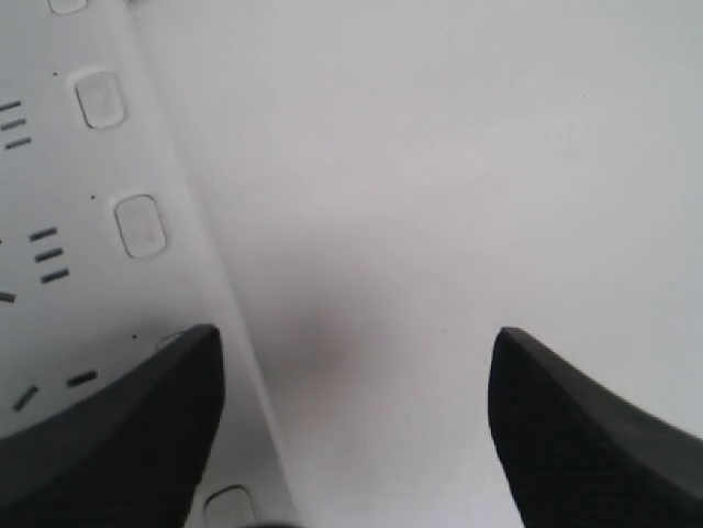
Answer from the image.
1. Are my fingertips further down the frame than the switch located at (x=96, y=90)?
yes
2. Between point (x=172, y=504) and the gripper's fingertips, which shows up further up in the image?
the gripper's fingertips
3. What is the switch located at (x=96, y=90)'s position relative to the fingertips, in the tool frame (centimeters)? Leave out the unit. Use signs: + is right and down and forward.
(-7.7, -5.8, 6.9)
